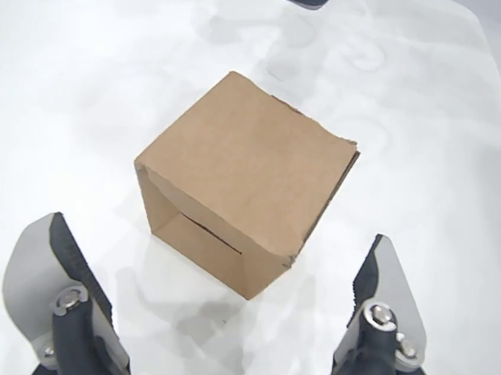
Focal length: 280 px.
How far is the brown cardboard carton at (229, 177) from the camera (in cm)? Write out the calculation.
Physical size ≈ 8.1 cm
Edges: (160, 135), (313, 228)
Size in pixels = √((313 - 160)² + (228 - 135)²) = 179 px
Depth = focal length · physical size / size in pixels = 280 · 8.1 / 179 = 12.7 cm
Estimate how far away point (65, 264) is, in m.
0.082
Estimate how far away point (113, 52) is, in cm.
25.9
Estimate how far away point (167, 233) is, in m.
0.179
